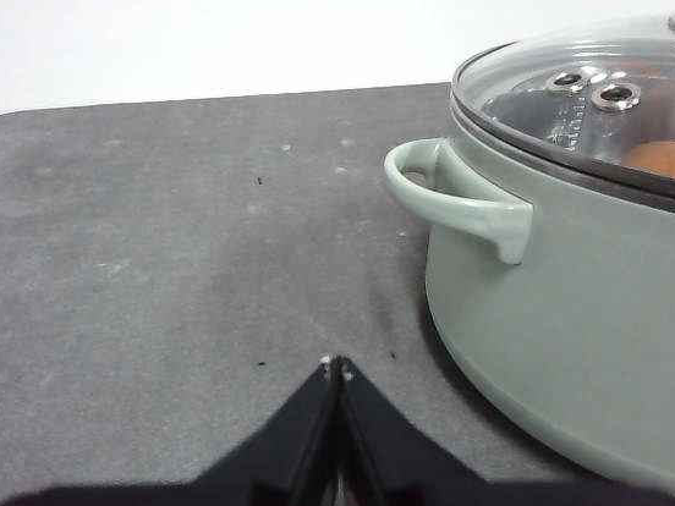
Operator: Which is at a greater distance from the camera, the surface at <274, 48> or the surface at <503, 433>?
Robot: The surface at <274, 48>.
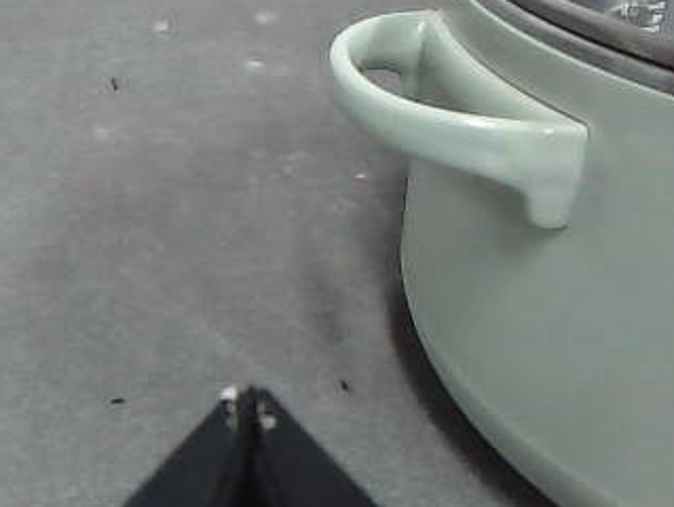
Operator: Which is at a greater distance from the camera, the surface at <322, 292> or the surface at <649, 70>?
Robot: The surface at <322, 292>.
